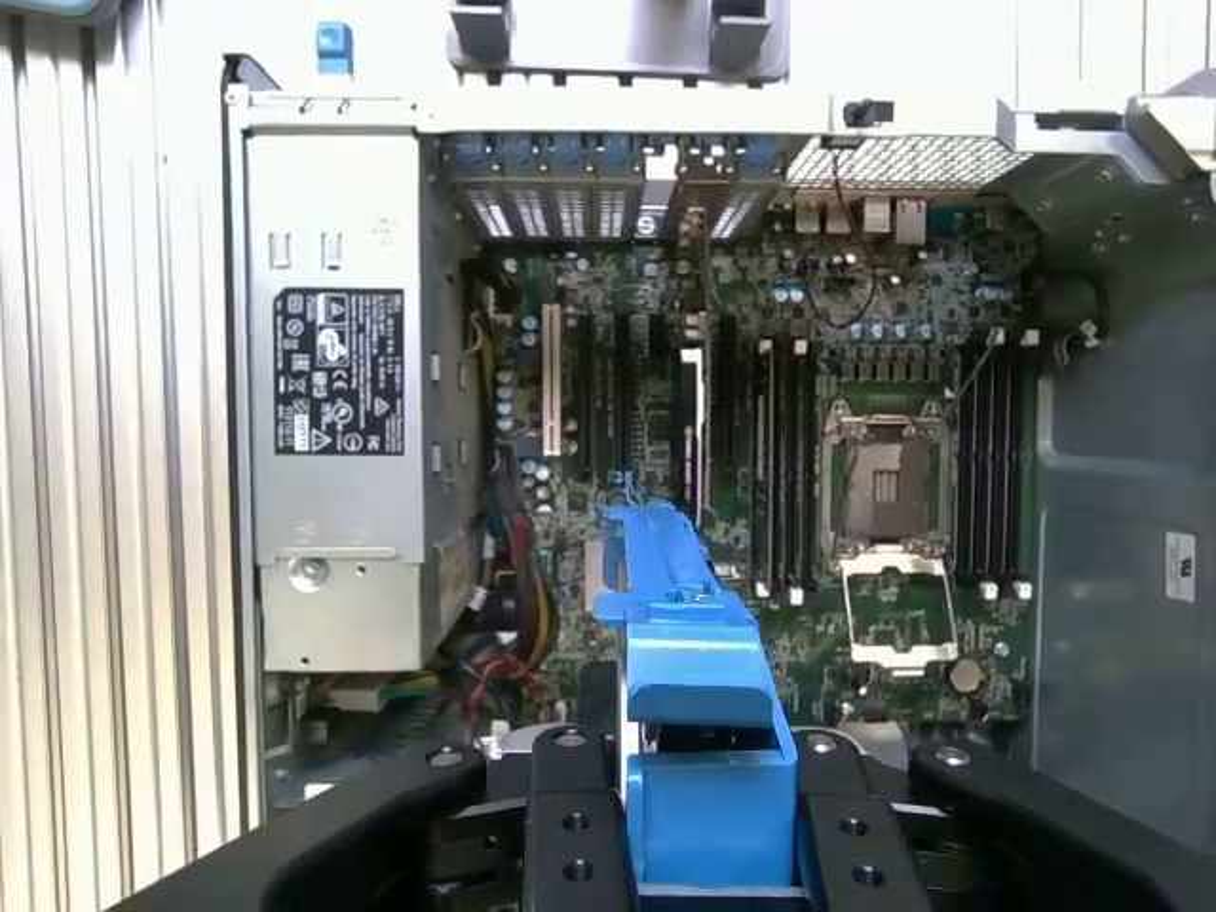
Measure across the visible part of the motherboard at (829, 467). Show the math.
Real size ≈ 30.7 cm
Edges: (519, 467), (1030, 467)
Size in pixels = 1030 − 519 = 511 px
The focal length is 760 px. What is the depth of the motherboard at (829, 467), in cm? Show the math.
Distance from the camera = focal length × real size ÷ size in pixels = 760 × 30.7 ÷ 511 = 45.7 cm
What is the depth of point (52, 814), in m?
0.472
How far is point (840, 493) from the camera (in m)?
0.447
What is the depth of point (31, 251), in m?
0.456
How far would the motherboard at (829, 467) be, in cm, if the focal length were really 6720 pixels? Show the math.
Distance from the camera = focal length × real size ÷ size in pixels = 6720 × 30.7 ÷ 511 = 403.7 cm
